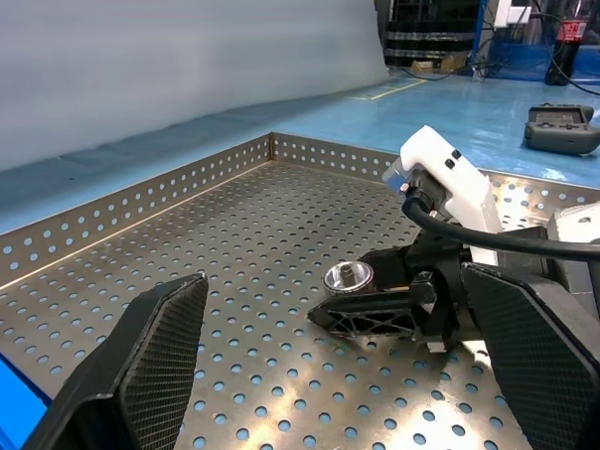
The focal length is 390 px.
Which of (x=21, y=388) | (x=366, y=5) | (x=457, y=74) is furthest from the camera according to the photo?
(x=457, y=74)

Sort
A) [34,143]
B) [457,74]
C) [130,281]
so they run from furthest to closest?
[457,74]
[34,143]
[130,281]

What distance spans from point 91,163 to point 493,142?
0.59 meters

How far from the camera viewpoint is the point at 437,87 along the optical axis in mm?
1000

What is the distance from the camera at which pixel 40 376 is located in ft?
0.71

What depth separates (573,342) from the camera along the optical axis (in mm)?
62

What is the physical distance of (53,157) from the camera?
0.53 m

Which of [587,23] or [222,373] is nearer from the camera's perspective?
[222,373]

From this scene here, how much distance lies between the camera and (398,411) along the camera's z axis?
19.7 centimetres

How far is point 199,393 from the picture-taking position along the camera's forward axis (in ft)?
0.68

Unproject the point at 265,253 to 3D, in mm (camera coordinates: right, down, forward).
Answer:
(-28, 24, 324)

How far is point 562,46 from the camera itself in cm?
103.0

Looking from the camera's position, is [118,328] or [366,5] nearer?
[118,328]

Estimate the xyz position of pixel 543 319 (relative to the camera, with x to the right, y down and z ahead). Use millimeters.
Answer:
(43, 17, 67)

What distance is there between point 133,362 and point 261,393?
0.516ft

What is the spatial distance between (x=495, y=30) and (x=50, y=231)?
118.8 cm

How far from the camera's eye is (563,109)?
63.3cm

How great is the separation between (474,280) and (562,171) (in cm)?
49.8

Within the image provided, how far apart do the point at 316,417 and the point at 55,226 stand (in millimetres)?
262

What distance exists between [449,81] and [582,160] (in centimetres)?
63.5

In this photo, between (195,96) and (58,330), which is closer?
(58,330)

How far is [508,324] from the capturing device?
0.08 m

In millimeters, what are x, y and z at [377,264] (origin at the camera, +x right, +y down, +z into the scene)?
(53, 27, 261)
